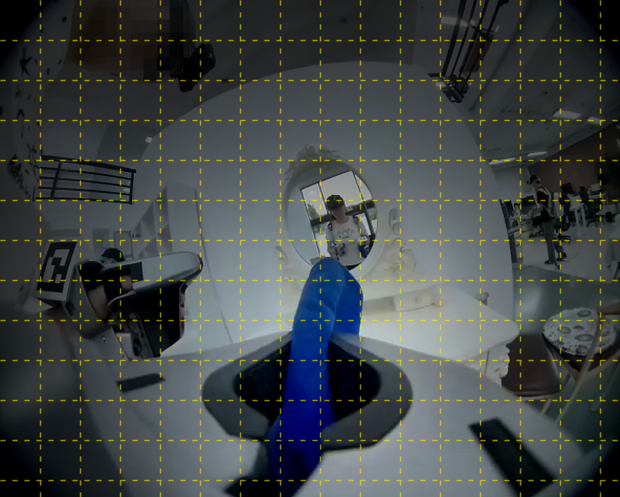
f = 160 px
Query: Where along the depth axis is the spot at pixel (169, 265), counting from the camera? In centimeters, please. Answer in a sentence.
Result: That's 13.4cm.
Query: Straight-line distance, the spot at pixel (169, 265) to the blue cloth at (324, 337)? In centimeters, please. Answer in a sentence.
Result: They're about 16.8cm apart.
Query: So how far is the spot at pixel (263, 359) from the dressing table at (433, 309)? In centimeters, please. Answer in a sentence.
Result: It comes to 65.0cm.
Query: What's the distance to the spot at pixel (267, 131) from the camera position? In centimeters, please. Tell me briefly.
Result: About 84.5cm from the camera.
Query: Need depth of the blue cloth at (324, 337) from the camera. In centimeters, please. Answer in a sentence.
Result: I'd say 8.8cm.
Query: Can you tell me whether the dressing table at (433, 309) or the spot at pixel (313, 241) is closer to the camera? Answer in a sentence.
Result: The closer one is the dressing table at (433, 309).
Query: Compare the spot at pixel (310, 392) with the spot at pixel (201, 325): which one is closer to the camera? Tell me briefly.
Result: The spot at pixel (310, 392), by the look of it.
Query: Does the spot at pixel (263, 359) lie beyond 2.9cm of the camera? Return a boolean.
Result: true
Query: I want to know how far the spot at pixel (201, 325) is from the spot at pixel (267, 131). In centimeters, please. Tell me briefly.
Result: Somewhere around 136.0cm.
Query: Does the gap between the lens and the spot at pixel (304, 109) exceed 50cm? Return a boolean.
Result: true
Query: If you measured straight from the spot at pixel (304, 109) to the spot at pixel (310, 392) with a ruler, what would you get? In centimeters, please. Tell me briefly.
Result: Around 113.2cm, point to point.
